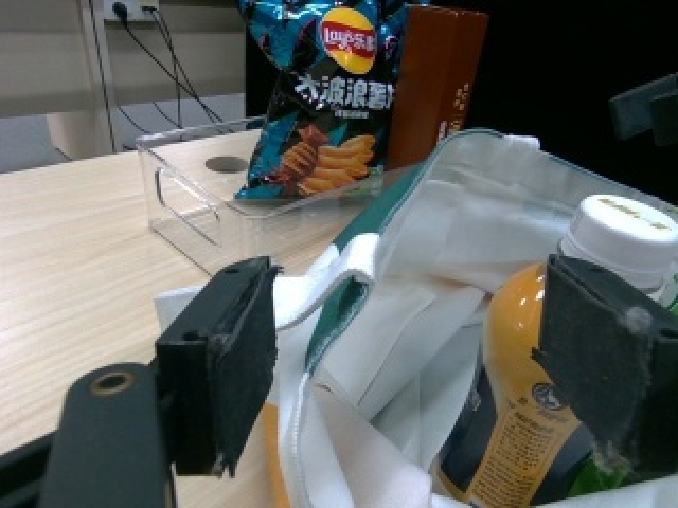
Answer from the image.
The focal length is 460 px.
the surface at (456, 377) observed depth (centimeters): 28.9
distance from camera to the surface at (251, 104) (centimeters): 152.6
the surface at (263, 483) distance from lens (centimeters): 22.5
